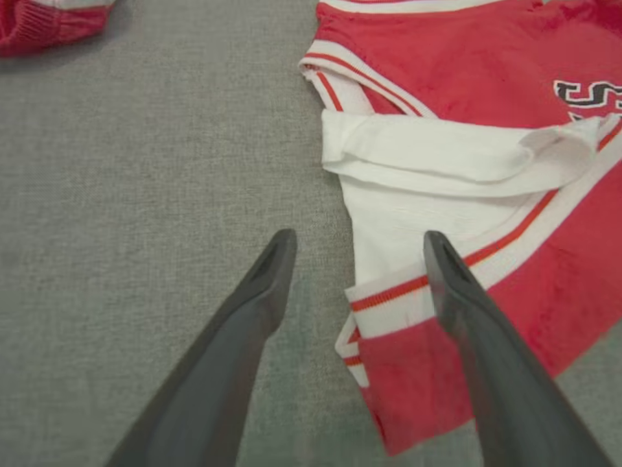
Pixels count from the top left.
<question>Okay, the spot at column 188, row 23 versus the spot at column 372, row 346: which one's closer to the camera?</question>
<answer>the spot at column 372, row 346</answer>
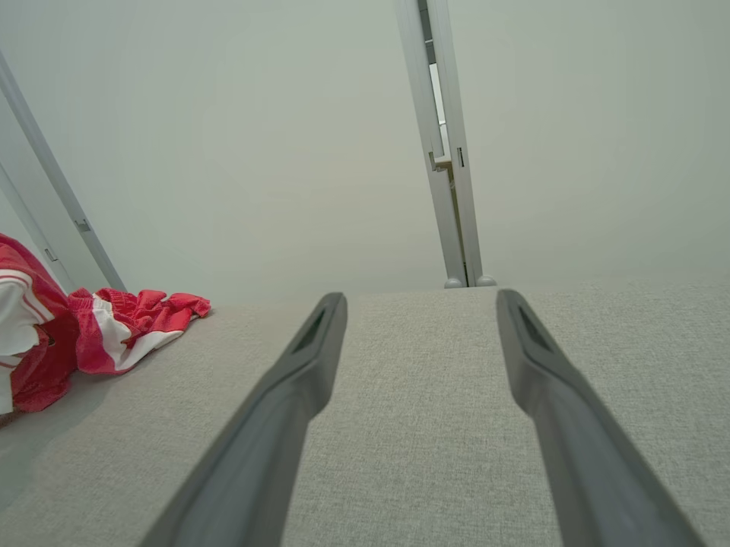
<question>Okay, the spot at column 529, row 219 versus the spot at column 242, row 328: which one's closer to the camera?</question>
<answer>the spot at column 242, row 328</answer>
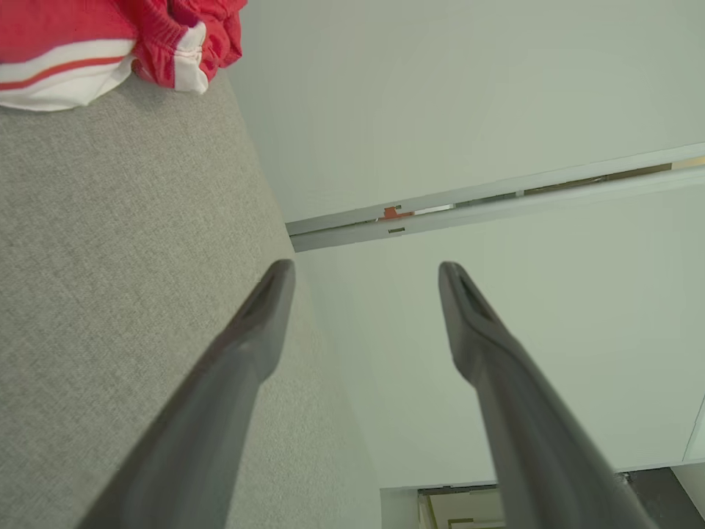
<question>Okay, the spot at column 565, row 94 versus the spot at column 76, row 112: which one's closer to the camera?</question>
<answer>the spot at column 76, row 112</answer>
